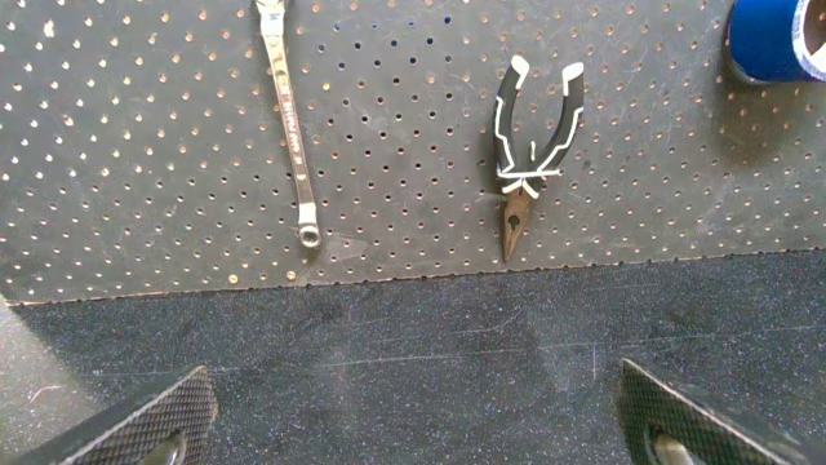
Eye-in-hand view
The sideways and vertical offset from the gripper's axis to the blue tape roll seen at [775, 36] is 23.0 cm right and 6.8 cm up.
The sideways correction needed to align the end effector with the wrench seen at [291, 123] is 9.9 cm left.
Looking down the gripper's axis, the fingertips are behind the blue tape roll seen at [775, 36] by 25.0 cm.
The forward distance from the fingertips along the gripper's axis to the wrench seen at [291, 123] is 23.6 cm.
